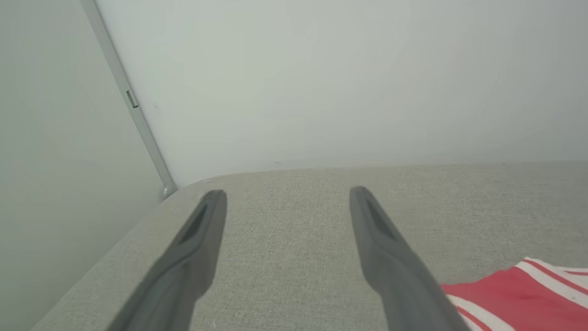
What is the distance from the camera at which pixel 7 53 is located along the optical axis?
0.454 meters

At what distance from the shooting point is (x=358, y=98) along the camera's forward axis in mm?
536

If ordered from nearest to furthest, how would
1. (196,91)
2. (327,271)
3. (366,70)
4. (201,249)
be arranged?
(201,249)
(327,271)
(366,70)
(196,91)

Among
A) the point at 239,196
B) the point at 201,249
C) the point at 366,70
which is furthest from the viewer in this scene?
the point at 366,70

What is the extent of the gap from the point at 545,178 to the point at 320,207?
244mm

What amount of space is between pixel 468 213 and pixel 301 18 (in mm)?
385

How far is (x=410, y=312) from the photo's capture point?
0.064 meters

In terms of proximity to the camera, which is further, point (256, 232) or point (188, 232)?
point (256, 232)

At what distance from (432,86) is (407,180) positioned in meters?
0.205

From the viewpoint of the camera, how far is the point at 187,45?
583 millimetres

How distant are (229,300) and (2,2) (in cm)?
54.3

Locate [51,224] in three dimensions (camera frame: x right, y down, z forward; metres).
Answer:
(-0.401, 0.098, 0.514)

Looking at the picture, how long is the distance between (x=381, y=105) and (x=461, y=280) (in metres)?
0.362

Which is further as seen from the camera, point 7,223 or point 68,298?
point 7,223

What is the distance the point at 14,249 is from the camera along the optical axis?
1.508 feet

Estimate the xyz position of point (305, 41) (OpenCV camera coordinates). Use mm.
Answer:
(20, -205, 518)

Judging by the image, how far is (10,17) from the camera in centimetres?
45.6

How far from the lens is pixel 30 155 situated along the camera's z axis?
0.485m

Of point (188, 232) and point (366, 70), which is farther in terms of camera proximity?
point (366, 70)

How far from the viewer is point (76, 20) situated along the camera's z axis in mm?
553

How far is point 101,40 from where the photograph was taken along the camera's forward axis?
0.597 m

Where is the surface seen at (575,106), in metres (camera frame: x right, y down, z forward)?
(0.424, -0.090, 0.441)

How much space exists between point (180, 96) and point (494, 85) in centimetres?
56.9
